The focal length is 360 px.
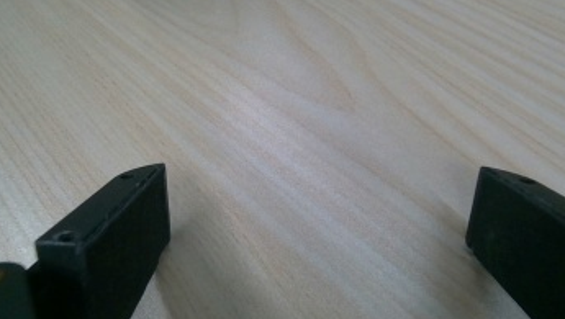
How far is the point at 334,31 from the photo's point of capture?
0.457 feet

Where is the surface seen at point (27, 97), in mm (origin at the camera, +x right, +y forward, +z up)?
(-90, 124, 22)

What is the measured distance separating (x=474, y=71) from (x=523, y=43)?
2.7 cm

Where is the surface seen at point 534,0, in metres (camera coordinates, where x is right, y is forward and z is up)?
(0.106, 0.148, 0.067)

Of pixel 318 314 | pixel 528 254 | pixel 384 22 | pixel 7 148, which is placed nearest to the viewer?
pixel 528 254

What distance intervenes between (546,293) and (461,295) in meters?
0.030

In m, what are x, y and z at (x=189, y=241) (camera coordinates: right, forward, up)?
(-0.026, 0.101, -0.023)

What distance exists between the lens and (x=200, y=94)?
125 millimetres

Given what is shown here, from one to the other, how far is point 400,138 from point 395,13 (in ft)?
0.195

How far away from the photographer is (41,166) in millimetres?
112

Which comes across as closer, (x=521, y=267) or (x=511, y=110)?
(x=521, y=267)

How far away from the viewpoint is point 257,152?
11.4 cm

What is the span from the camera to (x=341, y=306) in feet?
0.304

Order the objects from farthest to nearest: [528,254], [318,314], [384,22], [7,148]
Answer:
[384,22]
[7,148]
[318,314]
[528,254]

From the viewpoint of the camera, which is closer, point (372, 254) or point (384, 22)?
point (372, 254)

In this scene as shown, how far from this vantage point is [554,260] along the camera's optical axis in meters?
0.064

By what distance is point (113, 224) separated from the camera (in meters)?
0.062

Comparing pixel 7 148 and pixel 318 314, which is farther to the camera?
pixel 7 148

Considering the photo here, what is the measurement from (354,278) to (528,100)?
0.294 ft

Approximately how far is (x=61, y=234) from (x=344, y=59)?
4.24 inches

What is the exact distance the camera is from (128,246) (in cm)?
6.8

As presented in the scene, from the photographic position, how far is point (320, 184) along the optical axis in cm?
10.9
